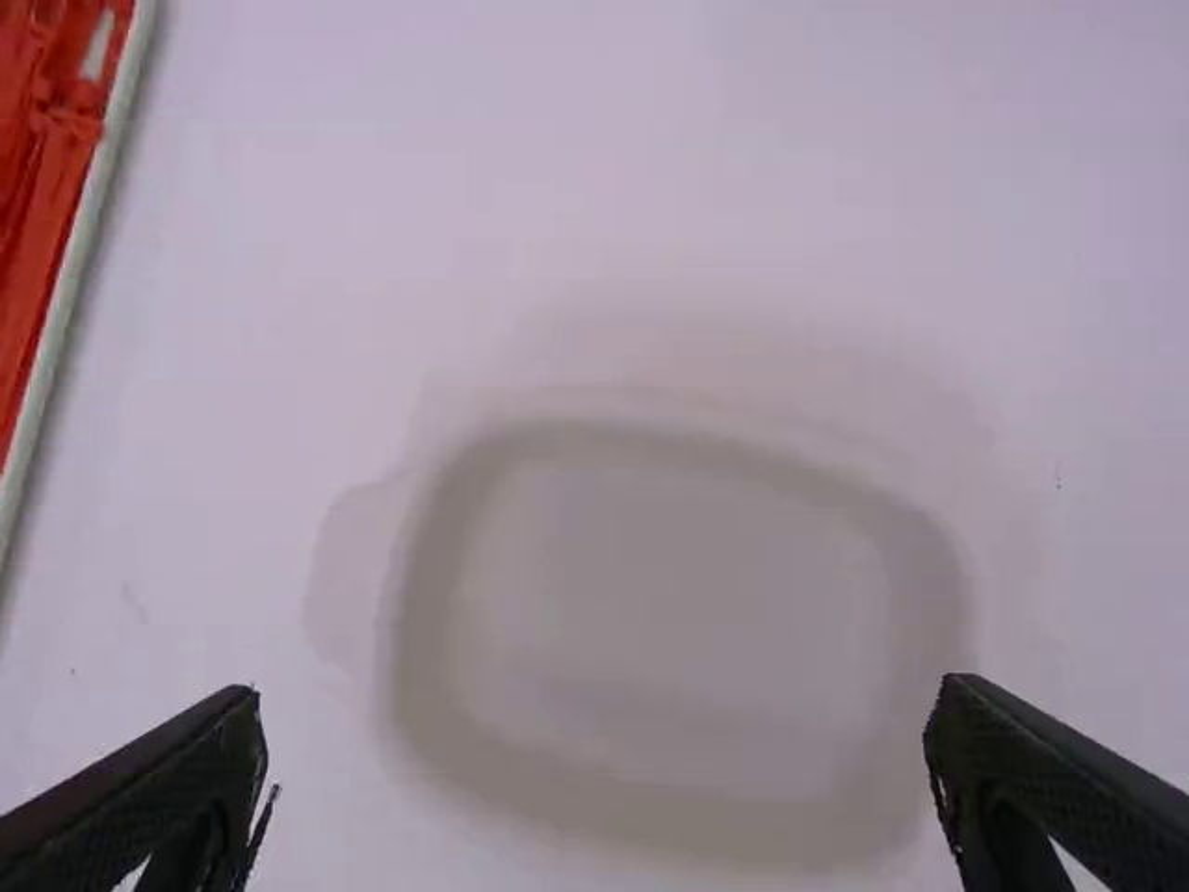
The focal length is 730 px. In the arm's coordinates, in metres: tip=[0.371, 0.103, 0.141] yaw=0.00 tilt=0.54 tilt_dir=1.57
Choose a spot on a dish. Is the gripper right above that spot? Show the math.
Dish: at (651, 612)
Where the gripper would land: (603, 592)
Gap right in the image ~ 0.017 m
Gap up in the image ~ -0.008 m
Image right, in the arm's axes = (cos(yaw), sin(yaw)) = (cos(0.00), sin(0.00)) = (1.000, 0.000)
Image up, in the arm's axes = (-sin(yaw), cos(yaw)) = (0.000, 1.000)
Move = gap right * image right + gap up * image up = 0.017 * (1.000, 0.000) + (-0.008) * (0.000, 1.000) = (0.017, -0.008) m
Target = tip + move = (0.371, 0.103) + (0.017, -0.008) = (0.388, 0.095) m
Distance to move = sqrt(0.017**2 + (-0.008)**2) = 0.019 m
Lined up (within 0.02 m)? 0.019 < 0.02, so yes
